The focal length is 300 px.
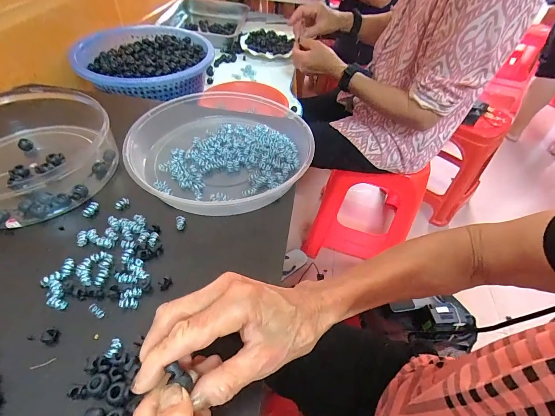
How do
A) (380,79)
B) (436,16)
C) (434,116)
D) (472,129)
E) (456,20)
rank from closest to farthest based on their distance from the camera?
(456,20), (436,16), (434,116), (380,79), (472,129)

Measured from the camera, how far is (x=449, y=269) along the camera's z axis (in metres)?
0.306

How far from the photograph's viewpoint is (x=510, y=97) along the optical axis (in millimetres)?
1992

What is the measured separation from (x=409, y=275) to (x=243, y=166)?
0.240 metres

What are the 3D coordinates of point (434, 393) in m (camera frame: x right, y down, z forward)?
(0.143, 0.170, 0.276)

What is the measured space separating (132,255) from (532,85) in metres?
2.078

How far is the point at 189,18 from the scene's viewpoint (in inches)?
43.66

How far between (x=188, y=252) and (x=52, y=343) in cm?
14.6

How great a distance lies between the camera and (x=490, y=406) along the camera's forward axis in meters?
0.219

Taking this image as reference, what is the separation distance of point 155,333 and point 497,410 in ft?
0.807

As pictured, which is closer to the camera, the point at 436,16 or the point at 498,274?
the point at 498,274

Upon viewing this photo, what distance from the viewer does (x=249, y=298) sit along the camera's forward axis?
203 millimetres

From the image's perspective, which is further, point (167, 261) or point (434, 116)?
point (434, 116)

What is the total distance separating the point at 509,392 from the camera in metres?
0.206

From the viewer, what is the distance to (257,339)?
0.206 metres

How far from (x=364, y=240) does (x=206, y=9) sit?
3.412 ft

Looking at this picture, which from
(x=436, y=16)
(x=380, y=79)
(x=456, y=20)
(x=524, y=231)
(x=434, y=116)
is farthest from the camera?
(x=380, y=79)

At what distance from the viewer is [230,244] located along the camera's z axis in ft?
1.215

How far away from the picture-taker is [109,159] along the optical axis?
39.5cm

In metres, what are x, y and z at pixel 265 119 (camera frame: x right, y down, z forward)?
(-0.020, -0.142, 0.484)

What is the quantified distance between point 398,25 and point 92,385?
2.609 feet

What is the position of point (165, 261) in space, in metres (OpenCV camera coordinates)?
(-0.126, 0.060, 0.340)

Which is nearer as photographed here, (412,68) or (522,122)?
(412,68)
